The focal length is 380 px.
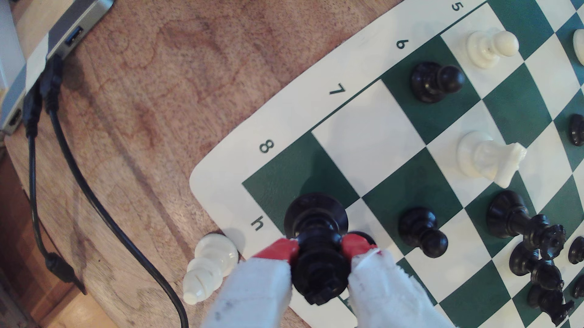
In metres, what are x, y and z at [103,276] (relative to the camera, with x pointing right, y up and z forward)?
(-0.110, -0.057, 0.168)

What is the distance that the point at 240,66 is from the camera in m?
0.15

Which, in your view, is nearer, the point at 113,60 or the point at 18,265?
the point at 113,60

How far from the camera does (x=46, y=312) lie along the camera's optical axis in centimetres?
98.5

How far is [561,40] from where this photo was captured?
14.9 centimetres

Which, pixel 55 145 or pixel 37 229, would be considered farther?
pixel 55 145

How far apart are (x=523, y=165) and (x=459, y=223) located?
0.153 ft

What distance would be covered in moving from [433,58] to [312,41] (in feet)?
0.18

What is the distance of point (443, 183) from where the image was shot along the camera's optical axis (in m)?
0.16

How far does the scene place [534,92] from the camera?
15.4 cm

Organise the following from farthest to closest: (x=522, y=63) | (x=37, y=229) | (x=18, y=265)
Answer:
(x=18, y=265) > (x=522, y=63) > (x=37, y=229)

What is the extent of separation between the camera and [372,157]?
15.8 centimetres

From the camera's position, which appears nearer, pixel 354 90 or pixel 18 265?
pixel 354 90

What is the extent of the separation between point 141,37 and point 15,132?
105 millimetres

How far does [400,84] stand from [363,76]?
16 millimetres

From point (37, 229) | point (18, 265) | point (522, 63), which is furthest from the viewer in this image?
point (18, 265)

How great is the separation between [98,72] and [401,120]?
144mm

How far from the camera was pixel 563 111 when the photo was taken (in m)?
0.16

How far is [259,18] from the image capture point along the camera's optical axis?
14.7 centimetres

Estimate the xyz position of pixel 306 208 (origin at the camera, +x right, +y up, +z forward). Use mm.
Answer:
(0, -14, 138)

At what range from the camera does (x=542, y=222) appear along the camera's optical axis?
5.08 inches

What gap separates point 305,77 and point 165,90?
0.06 meters

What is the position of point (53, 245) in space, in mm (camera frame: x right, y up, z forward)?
(-148, -43, 166)
